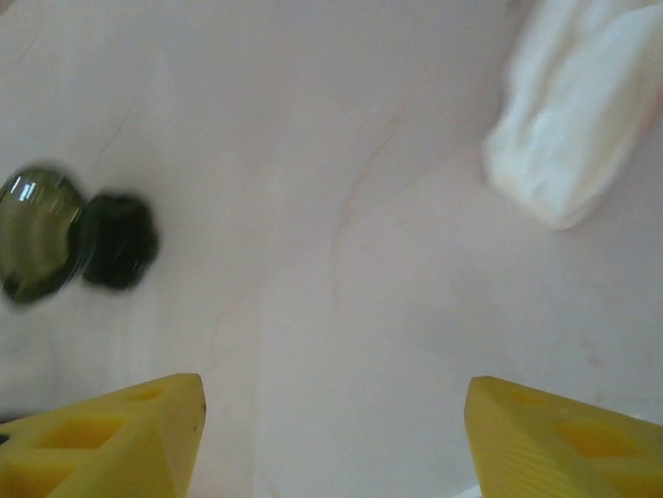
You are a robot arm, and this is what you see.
### Give me the depth of the surface at (639, 447).
A) 62 mm B) 40 mm C) 96 mm
A

### At what distance from the camera does the surface at (622, 261) appear?
A) 556 mm B) 255 mm C) 117 mm D) 54 mm
B

### Does the coffee filter located at (570, 125) appear deeper in the image than the surface at (478, 271)?
A) No B) Yes
A

### Figure out whether the surface at (646, 240) or the surface at (246, 312) is nearer the camera.
A) the surface at (646, 240) B) the surface at (246, 312)
A

